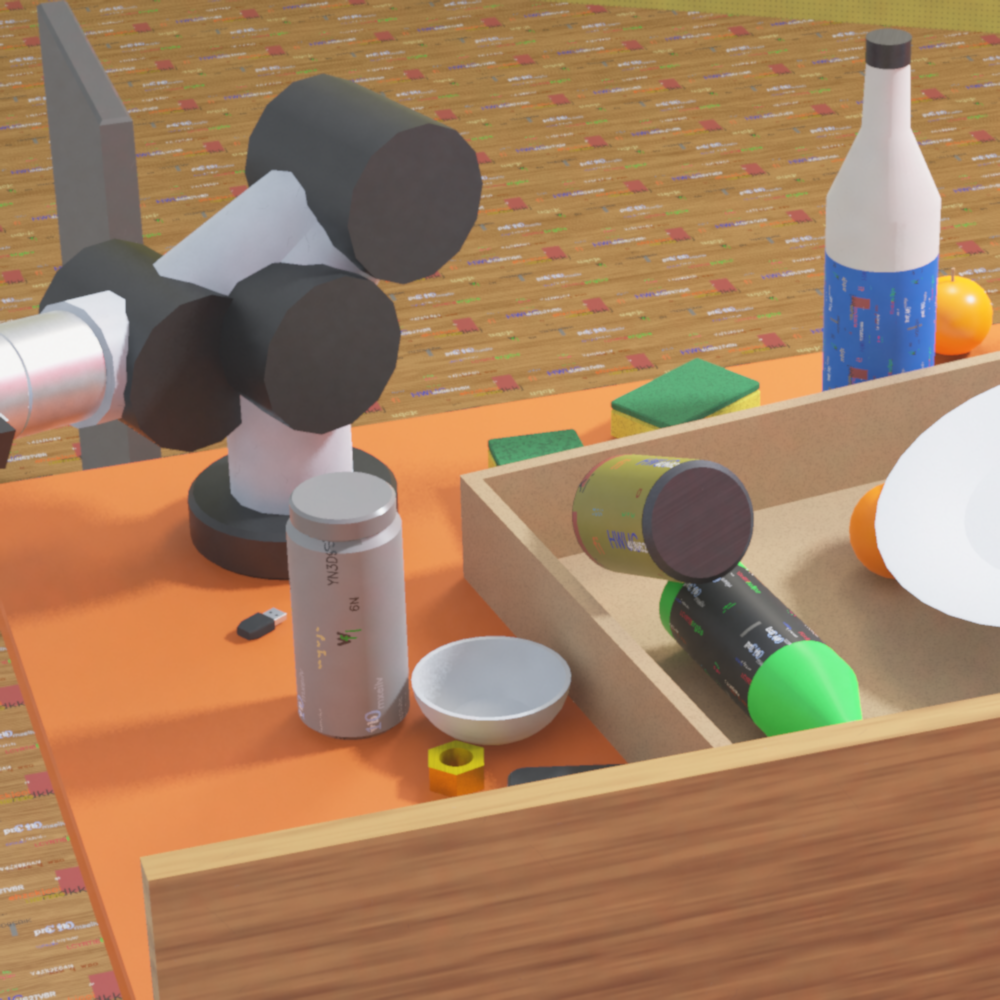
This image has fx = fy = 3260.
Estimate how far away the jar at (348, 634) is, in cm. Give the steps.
Physical size: about 16.1 cm
Edge pixels: (341, 472), (354, 739)
Size in the image = sqrt((354 - 341)^2 + (739 - 472)^2) = 267 px
Distance = focal length * physical size / size in the image = 3260 * 16.1 / 267 = 196.6 cm
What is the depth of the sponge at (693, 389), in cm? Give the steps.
Physical size: about 10.3 cm
Edge pixels: (612, 408), (748, 377)
Size in the image = sqrt((748 - 612)^2 + (408 - 377)^2) = 139 px
Distance = focal length * physical size / size in the image = 3260 * 10.3 / 139 = 241.6 cm
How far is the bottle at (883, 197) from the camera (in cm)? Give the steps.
Physical size: about 23.7 cm
Edge pixels: (878, 378), (888, 29)
Size in the image = sqrt((888 - 878)^2 + (378 - 29)^2) = 349 px
Distance = focal length * physical size / size in the image = 3260 * 23.7 / 349 = 221.4 cm
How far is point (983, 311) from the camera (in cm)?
236.3
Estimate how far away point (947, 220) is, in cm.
444.8
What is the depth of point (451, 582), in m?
2.116
